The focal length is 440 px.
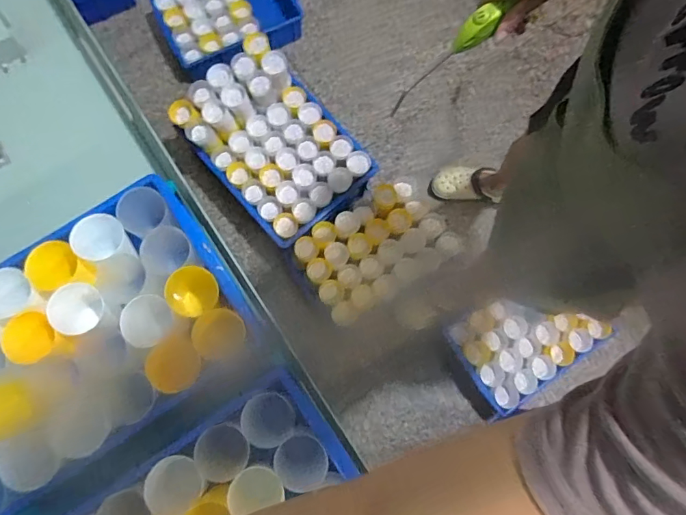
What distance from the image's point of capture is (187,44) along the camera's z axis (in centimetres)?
131.0

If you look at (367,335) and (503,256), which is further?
(367,335)

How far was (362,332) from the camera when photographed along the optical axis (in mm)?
1268

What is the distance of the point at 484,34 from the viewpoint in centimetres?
55.4

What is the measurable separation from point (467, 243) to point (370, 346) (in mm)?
397

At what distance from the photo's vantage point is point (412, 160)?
4.517ft

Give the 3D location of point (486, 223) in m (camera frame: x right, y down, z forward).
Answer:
(0.368, -0.087, 1.158)

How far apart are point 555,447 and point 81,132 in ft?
2.99

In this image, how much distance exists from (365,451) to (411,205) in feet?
2.22

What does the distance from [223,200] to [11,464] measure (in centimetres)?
91.1

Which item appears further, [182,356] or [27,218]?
[27,218]

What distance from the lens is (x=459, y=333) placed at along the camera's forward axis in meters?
1.23

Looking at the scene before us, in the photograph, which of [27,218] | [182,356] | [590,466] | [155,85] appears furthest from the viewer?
[155,85]

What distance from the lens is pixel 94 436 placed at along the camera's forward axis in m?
0.51

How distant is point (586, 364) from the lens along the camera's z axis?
48.06 inches

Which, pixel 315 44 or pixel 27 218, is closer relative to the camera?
pixel 27 218

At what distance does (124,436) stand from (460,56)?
4.556ft

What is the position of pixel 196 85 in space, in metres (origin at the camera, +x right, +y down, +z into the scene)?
(-0.368, -0.433, 1.114)

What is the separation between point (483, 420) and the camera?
4.039 ft

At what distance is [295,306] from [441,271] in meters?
0.42

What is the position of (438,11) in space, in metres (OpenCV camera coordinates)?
(0.304, -0.782, 1.447)

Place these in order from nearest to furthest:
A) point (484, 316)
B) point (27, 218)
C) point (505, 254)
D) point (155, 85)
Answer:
point (27, 218), point (505, 254), point (484, 316), point (155, 85)

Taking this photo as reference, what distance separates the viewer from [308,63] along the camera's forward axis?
141.6 centimetres
